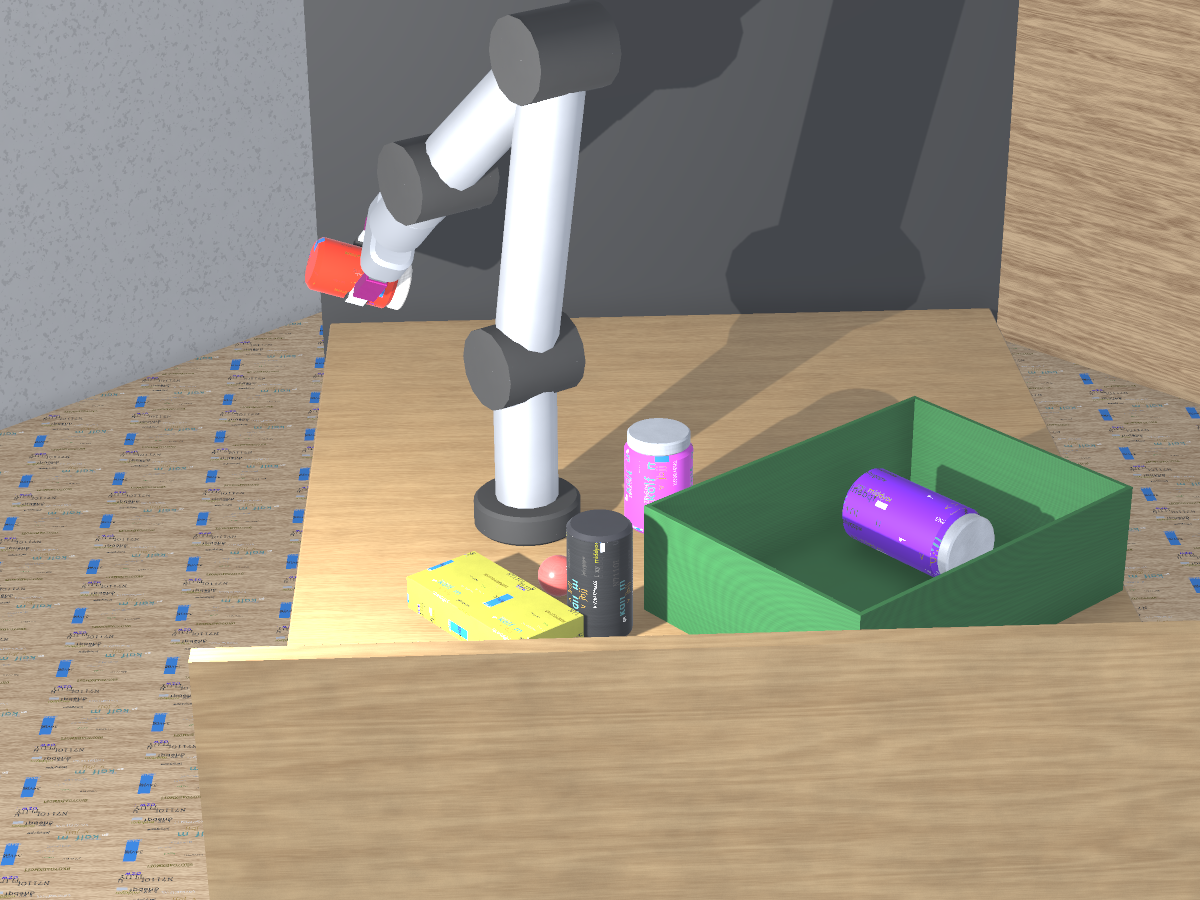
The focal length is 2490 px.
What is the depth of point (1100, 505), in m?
2.507
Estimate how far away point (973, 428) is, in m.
2.678
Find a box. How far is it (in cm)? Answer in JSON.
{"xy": [488, 603], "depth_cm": 249.5}
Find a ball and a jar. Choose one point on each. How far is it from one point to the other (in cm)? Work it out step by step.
Ball: at (554, 575), depth ~ 255.7 cm
Jar: at (914, 523), depth ~ 257.8 cm
Gap in the image plane ~ 37.6 cm
Depth gap = 257.8 - 255.7 = 2.1 cm
Straight-line distance = sqrt(gap in the image plane**2 + depth gap**2) = sqrt(37.6**2 + 2.1**2) = 37.7 cm
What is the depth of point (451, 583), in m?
2.532
